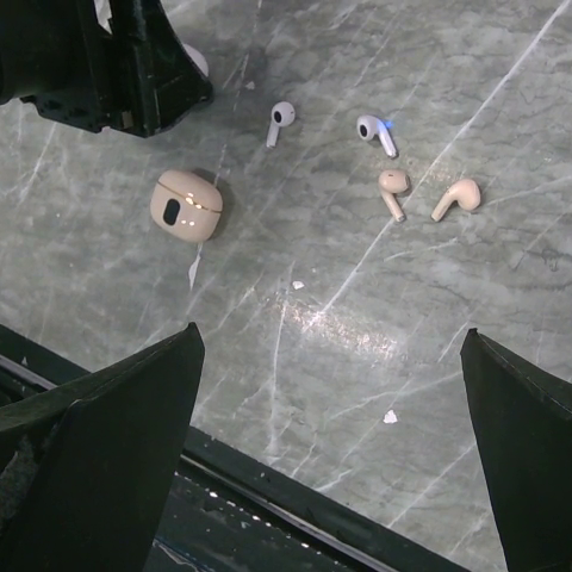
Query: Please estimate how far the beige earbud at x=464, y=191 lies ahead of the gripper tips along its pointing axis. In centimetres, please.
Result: 13.0 cm
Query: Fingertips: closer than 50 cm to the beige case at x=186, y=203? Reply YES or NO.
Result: YES
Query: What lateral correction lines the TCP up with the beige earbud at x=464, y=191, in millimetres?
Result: right: 71 mm
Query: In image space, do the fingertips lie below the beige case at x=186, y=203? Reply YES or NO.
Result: YES
